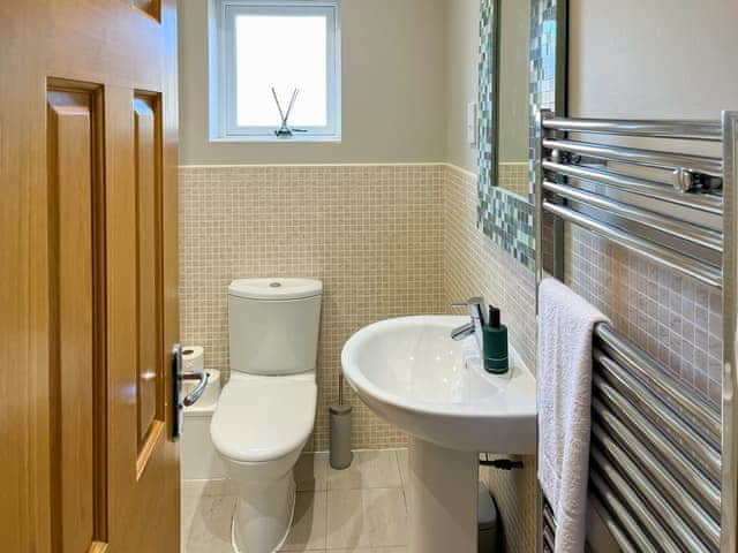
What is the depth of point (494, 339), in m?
1.75
